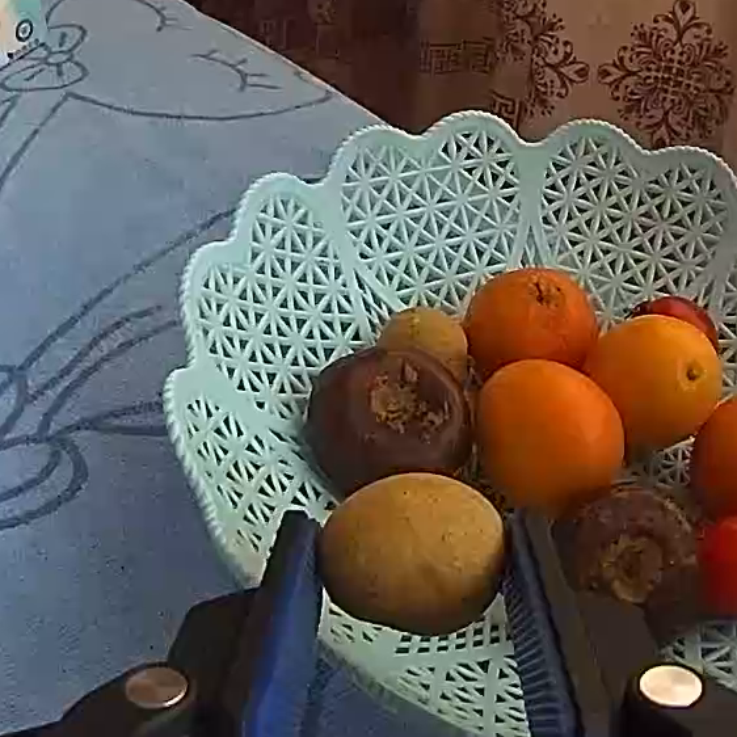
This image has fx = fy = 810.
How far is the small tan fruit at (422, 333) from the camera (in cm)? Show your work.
Physical size ≈ 2.4 cm
Opposite edges: (390, 319), (468, 354)
Apparent size = sqrt((468 - 390)^2 + (354 - 319)^2) = 85 px
Depth = focal length * physical size / apparent size = 810 * 2.4 / 85 = 22.9 cm
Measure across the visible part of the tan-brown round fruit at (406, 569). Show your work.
Physical size ≈ 2.4 cm
Opposite edges: (392, 628), (431, 473)
Apparent size = sqrt((431 - 392)^2 + (628 - 473)^2) = 160 px
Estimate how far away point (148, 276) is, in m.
0.273
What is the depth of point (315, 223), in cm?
23.4
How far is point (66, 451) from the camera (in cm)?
21.7
